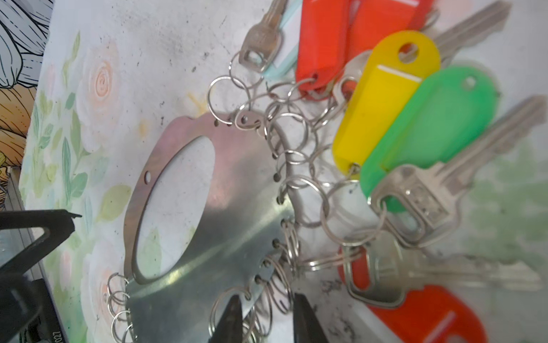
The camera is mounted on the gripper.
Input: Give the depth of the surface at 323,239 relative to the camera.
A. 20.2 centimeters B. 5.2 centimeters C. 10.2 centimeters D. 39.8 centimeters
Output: C. 10.2 centimeters
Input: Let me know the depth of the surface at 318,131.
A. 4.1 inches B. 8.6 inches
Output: A. 4.1 inches
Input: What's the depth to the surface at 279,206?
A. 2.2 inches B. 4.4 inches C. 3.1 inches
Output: B. 4.4 inches
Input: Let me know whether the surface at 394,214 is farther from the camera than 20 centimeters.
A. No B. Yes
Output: A. No
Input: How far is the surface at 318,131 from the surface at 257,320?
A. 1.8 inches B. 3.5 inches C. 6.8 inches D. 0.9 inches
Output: B. 3.5 inches
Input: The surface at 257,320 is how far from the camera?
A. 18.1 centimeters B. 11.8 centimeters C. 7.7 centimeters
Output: B. 11.8 centimeters
